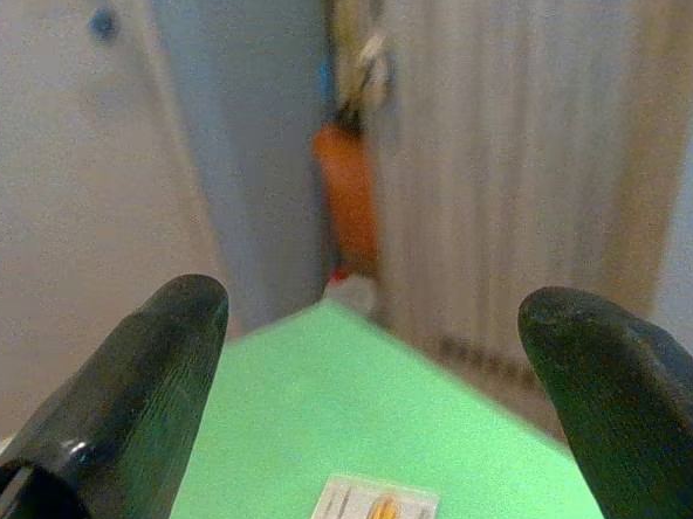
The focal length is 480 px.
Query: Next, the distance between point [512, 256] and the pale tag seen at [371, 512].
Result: Approximately 0.574 meters.
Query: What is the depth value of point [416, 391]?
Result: 0.421 meters.
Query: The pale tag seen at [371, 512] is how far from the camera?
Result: The depth is 0.318 meters.
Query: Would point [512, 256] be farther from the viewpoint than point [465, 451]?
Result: Yep
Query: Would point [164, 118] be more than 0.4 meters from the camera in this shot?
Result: Yep
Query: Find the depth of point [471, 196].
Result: The camera is 0.805 meters from point [471, 196].
